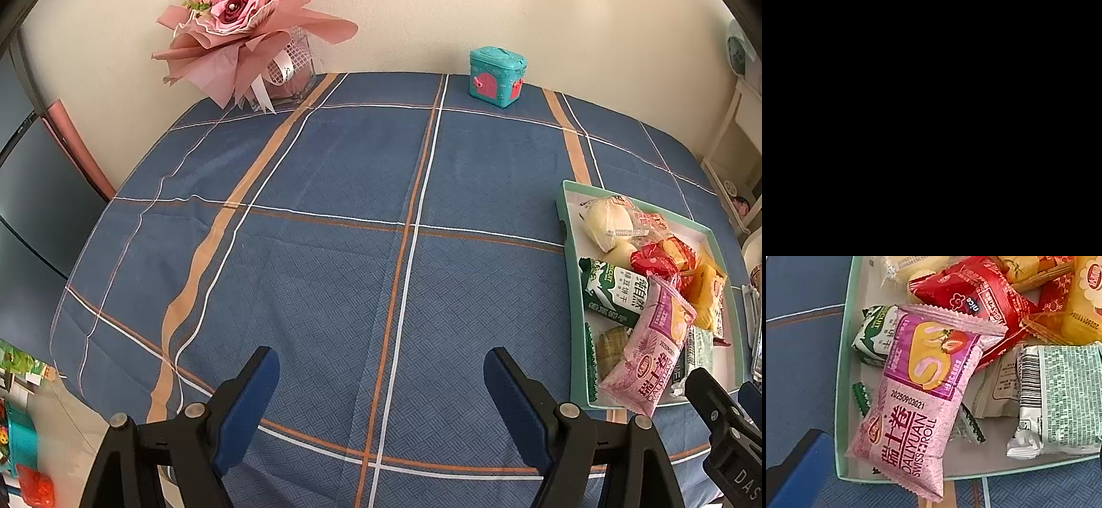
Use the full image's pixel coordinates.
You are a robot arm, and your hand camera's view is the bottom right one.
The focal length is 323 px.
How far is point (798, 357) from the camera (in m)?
0.26
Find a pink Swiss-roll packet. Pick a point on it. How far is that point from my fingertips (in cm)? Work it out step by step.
Where the fingertips would meet: pixel (966, 425), depth ≈ 12.9 cm
Pink Swiss-roll packet: pixel (917, 403), depth ≈ 15.9 cm
Forward = object depth - fingertip depth = 15.9 - 12.9 = 3.0 cm
Right of the fingertips ≈ -2.5 cm
Down from the fingertips ≈ -0.3 cm
Straight-line distance = sqrt(forward^2 + right^2 + down^2) = sqrt(3.0^2 + (-2.5)^2 + (-0.3)^2) = 3.9 cm
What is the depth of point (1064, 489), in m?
0.19
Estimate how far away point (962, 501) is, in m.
0.19
